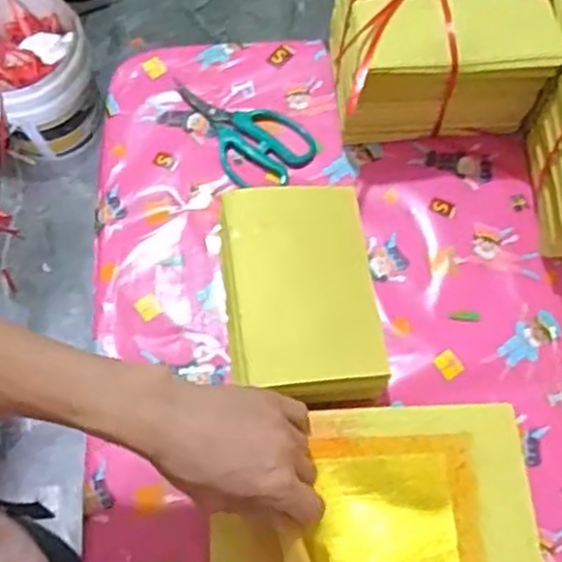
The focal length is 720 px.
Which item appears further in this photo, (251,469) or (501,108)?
(501,108)

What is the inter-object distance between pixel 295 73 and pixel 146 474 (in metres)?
0.389

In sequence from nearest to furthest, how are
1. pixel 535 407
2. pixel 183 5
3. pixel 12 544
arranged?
pixel 12 544 < pixel 535 407 < pixel 183 5

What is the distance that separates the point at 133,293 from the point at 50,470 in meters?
0.831

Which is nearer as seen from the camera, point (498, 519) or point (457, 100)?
point (498, 519)

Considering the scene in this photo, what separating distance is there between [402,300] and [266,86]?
242 mm

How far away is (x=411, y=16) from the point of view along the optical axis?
0.568 m

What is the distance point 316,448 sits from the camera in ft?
1.802

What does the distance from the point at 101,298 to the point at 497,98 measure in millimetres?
379

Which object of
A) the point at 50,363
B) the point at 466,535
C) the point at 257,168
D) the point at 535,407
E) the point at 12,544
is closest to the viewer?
the point at 50,363

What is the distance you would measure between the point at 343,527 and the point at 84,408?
22.8 cm

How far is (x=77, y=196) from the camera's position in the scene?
1460mm

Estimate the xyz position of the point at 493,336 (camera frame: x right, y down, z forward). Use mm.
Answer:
(178, 46, 615)

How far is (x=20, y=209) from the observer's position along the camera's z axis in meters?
1.463

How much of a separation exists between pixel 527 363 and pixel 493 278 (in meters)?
0.076

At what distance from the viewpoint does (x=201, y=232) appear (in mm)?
647

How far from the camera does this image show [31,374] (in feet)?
1.277

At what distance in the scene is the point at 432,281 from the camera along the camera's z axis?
63.0 centimetres

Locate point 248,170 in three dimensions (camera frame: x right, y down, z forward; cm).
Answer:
(-3.0, -10.2, 66.4)

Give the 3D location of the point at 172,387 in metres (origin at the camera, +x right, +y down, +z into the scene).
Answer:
(-0.064, 0.062, 0.428)

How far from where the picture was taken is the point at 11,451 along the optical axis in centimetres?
135.0

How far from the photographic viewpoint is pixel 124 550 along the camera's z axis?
1.846 ft

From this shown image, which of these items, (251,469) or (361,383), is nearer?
(251,469)
